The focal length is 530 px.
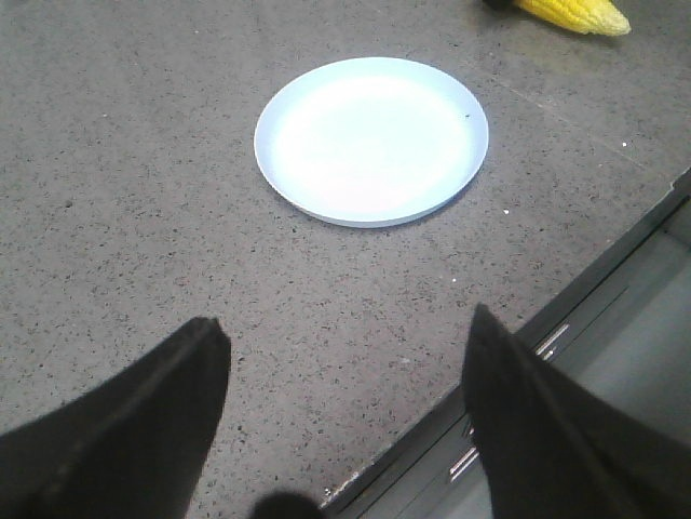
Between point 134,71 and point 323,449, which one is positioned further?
point 134,71

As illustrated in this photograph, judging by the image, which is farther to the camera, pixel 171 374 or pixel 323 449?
pixel 323 449

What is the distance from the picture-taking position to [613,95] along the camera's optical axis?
451 mm

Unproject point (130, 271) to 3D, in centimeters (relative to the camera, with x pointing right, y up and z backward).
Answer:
(-15.4, -2.6, -37.8)

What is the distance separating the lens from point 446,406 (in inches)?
12.43

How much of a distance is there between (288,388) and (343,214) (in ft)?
0.427

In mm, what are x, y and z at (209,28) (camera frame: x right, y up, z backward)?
(-142, 214, -553)

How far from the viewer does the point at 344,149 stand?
1.405 ft

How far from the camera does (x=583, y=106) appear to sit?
446 mm

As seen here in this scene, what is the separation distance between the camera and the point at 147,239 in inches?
15.50

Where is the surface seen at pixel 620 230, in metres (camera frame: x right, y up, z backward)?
(0.189, 0.003, -0.369)

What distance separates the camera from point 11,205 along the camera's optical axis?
16.66 inches

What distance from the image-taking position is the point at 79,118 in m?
0.481

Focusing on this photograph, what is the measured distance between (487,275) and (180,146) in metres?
0.273

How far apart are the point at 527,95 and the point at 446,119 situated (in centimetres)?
7.9

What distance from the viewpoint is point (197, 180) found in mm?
426

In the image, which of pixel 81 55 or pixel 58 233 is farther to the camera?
pixel 81 55

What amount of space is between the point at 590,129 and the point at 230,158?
293mm

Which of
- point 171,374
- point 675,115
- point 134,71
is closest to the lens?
point 171,374

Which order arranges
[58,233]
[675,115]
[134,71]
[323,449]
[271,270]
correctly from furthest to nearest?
[134,71], [675,115], [58,233], [271,270], [323,449]

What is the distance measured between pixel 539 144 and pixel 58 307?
37.5cm

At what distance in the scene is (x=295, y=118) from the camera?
450 millimetres

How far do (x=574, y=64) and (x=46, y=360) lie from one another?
480 mm
